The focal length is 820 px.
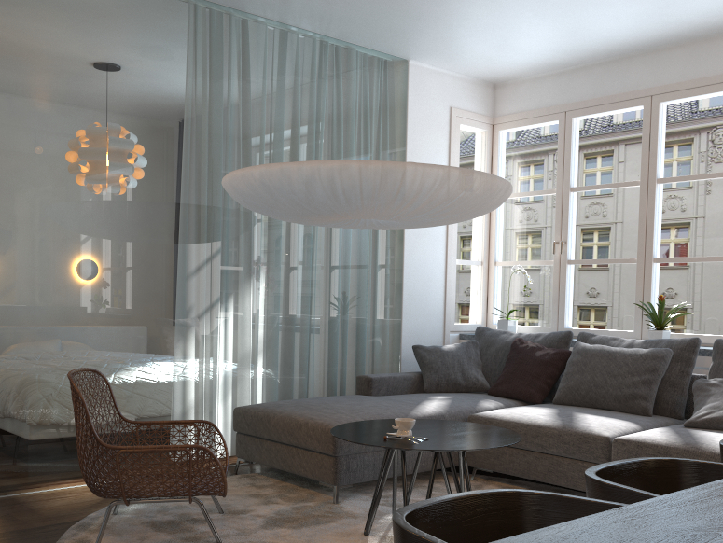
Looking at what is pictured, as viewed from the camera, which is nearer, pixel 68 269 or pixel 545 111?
pixel 68 269

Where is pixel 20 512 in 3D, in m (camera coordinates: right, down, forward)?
(-1.63, 1.15, 3.87)

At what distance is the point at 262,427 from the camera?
4.60m

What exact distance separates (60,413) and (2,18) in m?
2.02

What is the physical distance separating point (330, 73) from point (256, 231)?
4.03 feet

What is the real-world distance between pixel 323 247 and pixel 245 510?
211 cm

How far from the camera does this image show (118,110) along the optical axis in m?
4.64

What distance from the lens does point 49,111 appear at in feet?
14.4

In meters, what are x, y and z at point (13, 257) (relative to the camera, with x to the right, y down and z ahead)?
(-1.77, -0.07, 4.25)

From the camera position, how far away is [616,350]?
4940 millimetres

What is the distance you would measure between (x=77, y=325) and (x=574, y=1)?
3.33 metres

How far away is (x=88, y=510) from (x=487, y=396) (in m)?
2.62

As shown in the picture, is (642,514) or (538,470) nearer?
(642,514)

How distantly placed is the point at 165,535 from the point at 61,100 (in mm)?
2344

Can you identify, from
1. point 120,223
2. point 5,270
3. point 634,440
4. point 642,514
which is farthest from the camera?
point 120,223

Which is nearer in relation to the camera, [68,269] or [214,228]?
[68,269]

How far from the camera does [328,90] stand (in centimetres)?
562

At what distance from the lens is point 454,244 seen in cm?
641

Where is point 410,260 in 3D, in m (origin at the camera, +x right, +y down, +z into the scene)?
(0.36, -0.08, 6.11)

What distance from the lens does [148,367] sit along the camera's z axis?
15.5 ft

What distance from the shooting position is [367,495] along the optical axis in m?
4.31

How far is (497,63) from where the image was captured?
242 inches

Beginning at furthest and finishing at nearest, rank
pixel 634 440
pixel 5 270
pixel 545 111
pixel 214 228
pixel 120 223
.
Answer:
pixel 545 111
pixel 214 228
pixel 120 223
pixel 5 270
pixel 634 440
